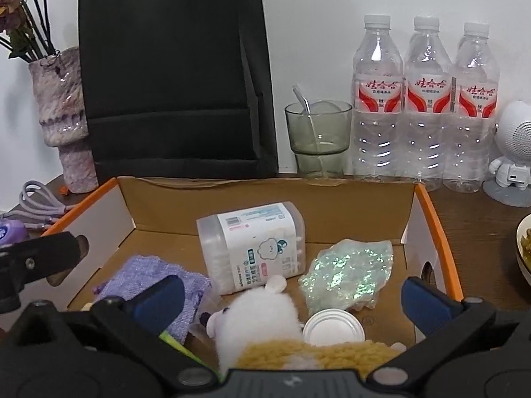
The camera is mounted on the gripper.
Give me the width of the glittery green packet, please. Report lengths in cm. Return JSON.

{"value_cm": 6.7}

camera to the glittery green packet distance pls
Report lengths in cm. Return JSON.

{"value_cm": 22.6}

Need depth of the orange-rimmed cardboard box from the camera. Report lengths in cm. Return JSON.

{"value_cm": 36.1}

